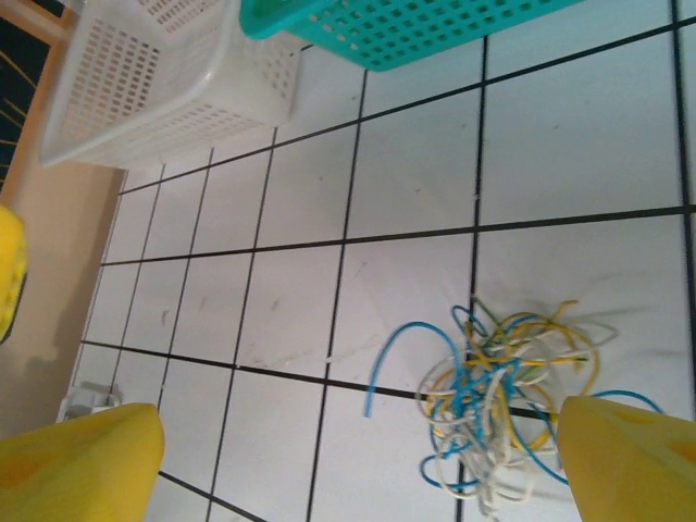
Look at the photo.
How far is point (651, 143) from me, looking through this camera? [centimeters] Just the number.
21.0
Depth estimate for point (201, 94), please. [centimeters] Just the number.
29.9
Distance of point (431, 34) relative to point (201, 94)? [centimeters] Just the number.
16.1
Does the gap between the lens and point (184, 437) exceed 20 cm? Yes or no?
yes
